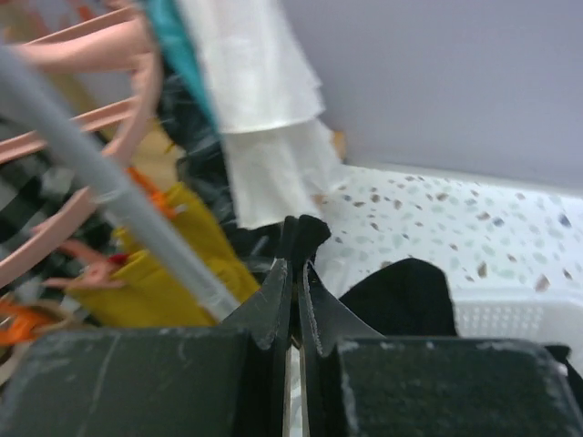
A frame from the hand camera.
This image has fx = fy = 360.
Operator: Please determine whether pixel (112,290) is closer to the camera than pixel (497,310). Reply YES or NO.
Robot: YES
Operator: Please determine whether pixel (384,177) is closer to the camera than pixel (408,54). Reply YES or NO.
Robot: NO
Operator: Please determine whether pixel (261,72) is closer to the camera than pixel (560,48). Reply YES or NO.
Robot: YES
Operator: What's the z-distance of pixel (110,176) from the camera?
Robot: 18.6 centimetres
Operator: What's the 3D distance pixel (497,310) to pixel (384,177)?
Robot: 33.6 centimetres
